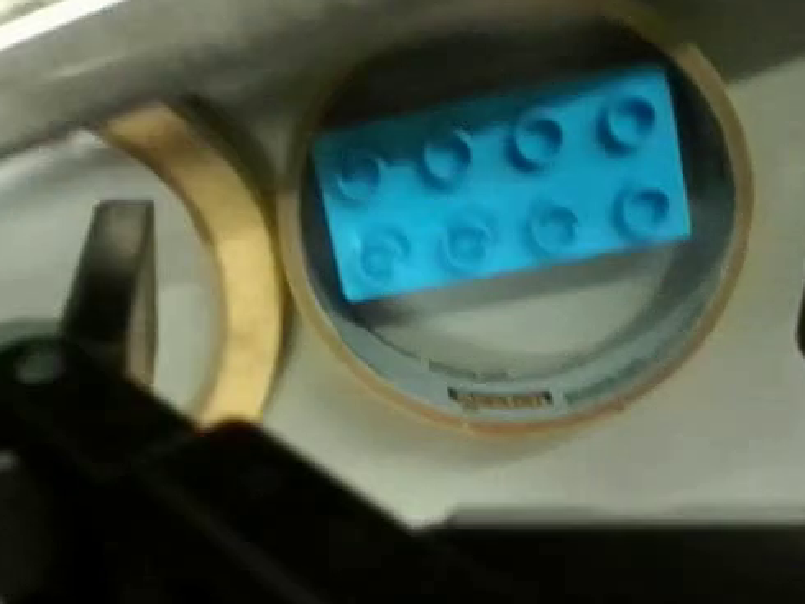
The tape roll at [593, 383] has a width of 8.5 cm.
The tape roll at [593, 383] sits 22.9 cm from the camera.
